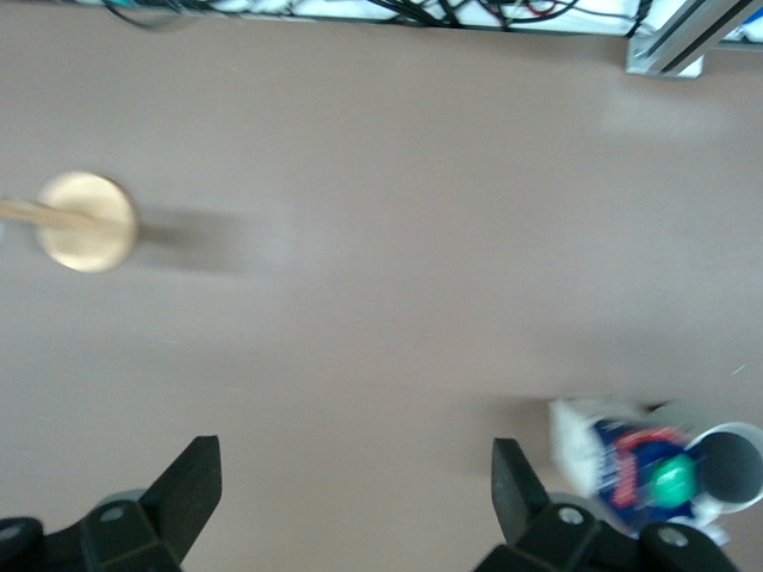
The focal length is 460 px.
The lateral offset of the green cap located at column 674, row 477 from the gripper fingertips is 24 cm right.
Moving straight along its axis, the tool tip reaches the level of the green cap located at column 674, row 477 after 19 cm.
